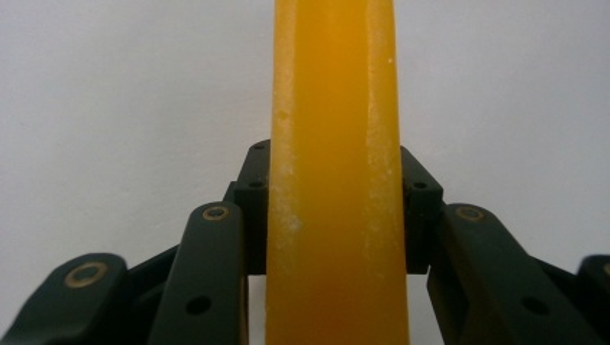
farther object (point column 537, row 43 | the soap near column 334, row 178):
point column 537, row 43
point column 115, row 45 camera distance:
15 cm
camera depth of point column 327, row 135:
6 cm
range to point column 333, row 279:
6 cm
